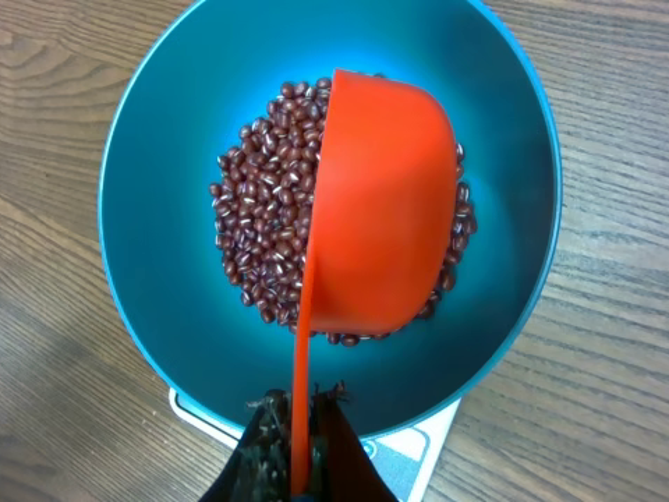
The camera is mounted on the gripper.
<question>The surface at (237, 459) and the surface at (41, 183): distance? In millimeters, please. Just the number.</question>
<answer>339</answer>
<question>For this image, determine the depth of the surface at (41, 183). In millimeters, please. Just the number.</question>
<answer>323</answer>
<question>what is distance between the surface at (63, 402) and the surface at (569, 208)
In millimeters, please. Just the number.</question>
<answer>344</answer>
